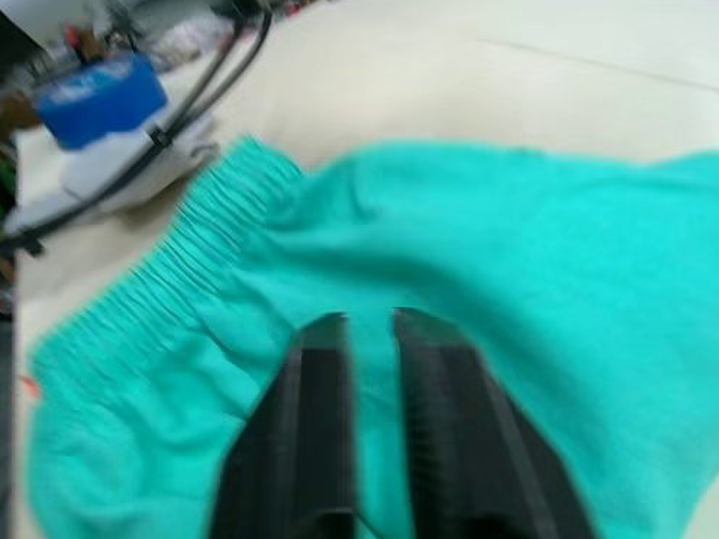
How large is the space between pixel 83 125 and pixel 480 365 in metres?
0.53

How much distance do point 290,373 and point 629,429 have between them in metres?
0.09

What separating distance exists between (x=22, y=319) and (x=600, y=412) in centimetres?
33.5

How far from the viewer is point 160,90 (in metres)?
0.53

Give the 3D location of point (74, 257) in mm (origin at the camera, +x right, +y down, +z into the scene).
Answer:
(-194, -8, 379)

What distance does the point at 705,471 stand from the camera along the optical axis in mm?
133

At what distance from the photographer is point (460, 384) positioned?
0.233 ft

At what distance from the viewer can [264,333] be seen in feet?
0.62

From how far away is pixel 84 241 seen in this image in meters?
0.39

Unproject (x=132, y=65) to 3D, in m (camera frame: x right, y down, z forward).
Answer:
(-0.205, -0.184, 0.509)

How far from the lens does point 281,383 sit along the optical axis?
0.241ft

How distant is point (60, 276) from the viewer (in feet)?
1.20

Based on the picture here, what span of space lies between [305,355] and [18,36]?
27.1cm

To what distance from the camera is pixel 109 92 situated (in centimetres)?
49.6

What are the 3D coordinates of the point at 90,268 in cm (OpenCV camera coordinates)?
(-17.4, 0.0, 35.9)

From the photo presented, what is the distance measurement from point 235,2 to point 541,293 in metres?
0.19

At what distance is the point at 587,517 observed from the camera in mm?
62
